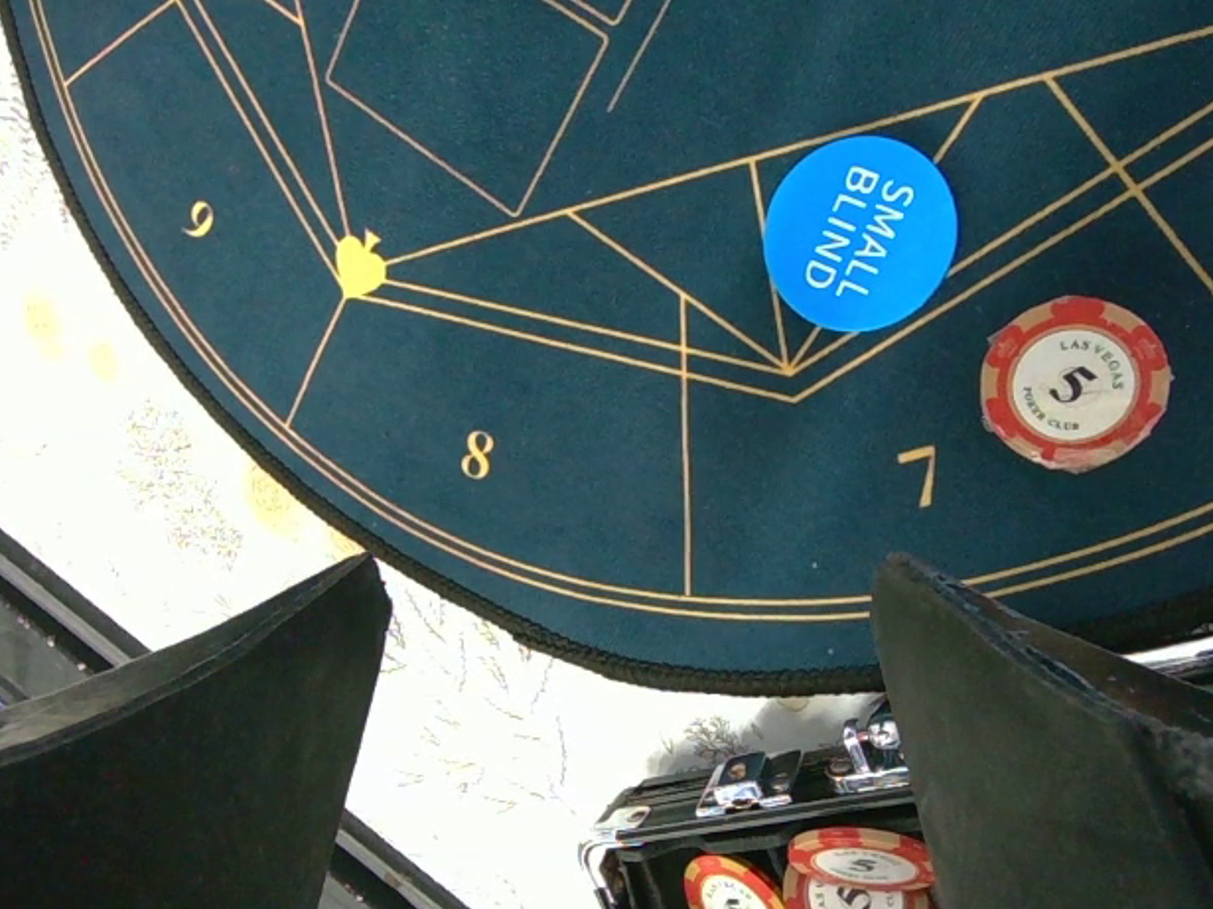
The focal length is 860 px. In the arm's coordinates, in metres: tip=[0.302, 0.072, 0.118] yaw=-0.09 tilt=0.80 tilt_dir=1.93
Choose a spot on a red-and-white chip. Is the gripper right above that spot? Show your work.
Red-and-white chip: pixel (1073, 387)
Going straight down, the gripper lands at: (786, 470)
Error right in the picture ≈ 0.073 m
Error up in the picture ≈ 0.028 m
Picture right, in the arm's axes = (cos(yaw), sin(yaw)) = (cos(-0.09), sin(-0.09)) = (0.996, -0.090)
Picture up, in the arm's axes = (-sin(yaw), cos(yaw)) = (0.090, 0.996)
Move = error right · picture right + error up · picture up = 0.073 · (0.996, -0.090) + 0.028 · (0.090, 0.996) = (0.075, 0.021) m
Goal = tip + move = (0.302, 0.072) + (0.075, 0.021) = (0.377, 0.093) m
Length of the move = √(0.075² + 0.021²) = 0.078 m
Lined up (within 0.02 m)? 0.078 ≥ 0.02, so no
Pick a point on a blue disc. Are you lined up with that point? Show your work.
Blue disc: pixel (864, 225)
Going straight down, the gripper lands at: (786, 470)
Error right in the picture ≈ 0.021 m
Error up in the picture ≈ 0.068 m
Picture right, in the arm's axes = (cos(yaw), sin(yaw)) = (cos(-0.09), sin(-0.09)) = (0.996, -0.090)
Picture up, in the arm's axes = (-sin(yaw), cos(yaw)) = (0.090, 0.996)
Move = error right · picture right + error up · picture up = 0.021 · (0.996, -0.090) + 0.068 · (0.090, 0.996) = (0.027, 0.066) m
Goal = tip + move = (0.302, 0.072) + (0.027, 0.066) = (0.329, 0.138) m
Length of the move = √(0.027² + 0.066²) = 0.071 m
Lined up (within 0.02 m)? 0.071 ≥ 0.02, so no
